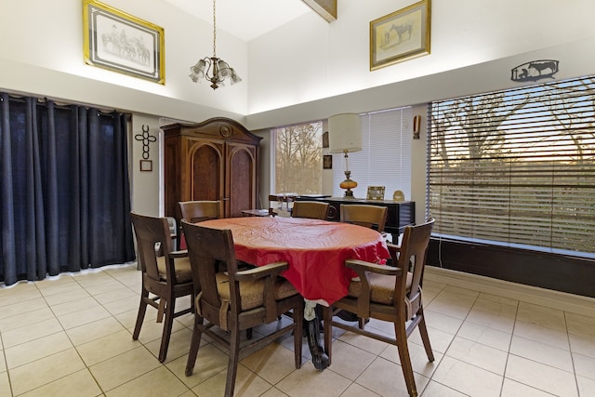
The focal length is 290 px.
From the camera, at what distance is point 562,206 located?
2695mm

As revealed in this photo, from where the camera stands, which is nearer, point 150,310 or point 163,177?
point 150,310

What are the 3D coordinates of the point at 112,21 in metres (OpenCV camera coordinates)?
(-2.42, -2.32, 3.80)

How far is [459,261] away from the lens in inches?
130

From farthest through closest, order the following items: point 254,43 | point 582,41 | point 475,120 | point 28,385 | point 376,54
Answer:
point 254,43 > point 376,54 > point 475,120 > point 582,41 > point 28,385

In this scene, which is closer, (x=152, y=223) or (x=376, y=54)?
(x=152, y=223)

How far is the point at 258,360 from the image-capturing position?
1.90m

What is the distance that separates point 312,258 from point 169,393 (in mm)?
1084

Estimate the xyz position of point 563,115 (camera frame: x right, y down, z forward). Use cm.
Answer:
(246, -77, 268)

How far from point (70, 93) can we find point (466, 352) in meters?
4.64

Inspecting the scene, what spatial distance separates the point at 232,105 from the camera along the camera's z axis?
17.6 feet

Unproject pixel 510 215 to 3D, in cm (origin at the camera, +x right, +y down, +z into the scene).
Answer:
(221, 17, 299)

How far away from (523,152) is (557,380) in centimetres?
205

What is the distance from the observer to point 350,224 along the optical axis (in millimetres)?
2598

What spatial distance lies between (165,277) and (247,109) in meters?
4.33

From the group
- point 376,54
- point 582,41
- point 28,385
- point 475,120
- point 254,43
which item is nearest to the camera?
point 28,385

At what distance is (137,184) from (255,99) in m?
2.62

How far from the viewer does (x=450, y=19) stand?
3311 millimetres

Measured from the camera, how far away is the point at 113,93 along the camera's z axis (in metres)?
3.69

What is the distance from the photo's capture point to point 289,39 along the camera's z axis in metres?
4.96

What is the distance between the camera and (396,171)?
3.79m

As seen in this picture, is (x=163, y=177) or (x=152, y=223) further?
(x=163, y=177)

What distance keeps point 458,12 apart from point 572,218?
8.07 ft
